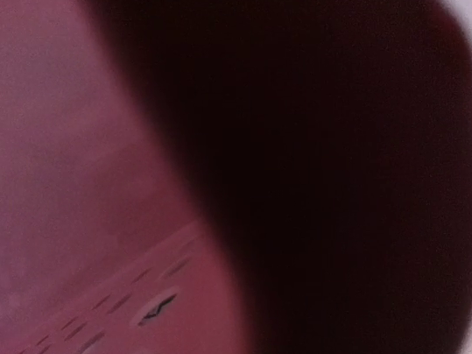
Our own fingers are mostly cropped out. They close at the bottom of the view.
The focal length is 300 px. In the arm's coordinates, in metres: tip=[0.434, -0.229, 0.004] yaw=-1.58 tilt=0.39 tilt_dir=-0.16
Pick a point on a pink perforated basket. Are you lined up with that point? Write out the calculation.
Pink perforated basket: pixel (111, 307)
Where the gripper would land: (262, 341)
Offset right in the image ≈ -0.054 m
Offset up in the image ≈ 0.012 m
Image right, in the arm's axes = (cos(yaw), sin(yaw)) = (cos(-1.58), sin(-1.58)) = (-0.009, -1.000)
Image up, in the arm's axes = (-sin(yaw), cos(yaw)) = (1.000, -0.009)
Move = offset right × image right + offset up × image up = -0.054 × (-0.009, -1.000) + 0.012 × (1.000, -0.009) = (0.012, 0.054) m
Goal = tip + move = (0.434, -0.229) + (0.012, 0.054) = (0.446, -0.175) m
Length of the move = √(0.012² + 0.054²) = 0.055 m
Lined up (within 0.02 m)? 0.055 ≥ 0.02, so no
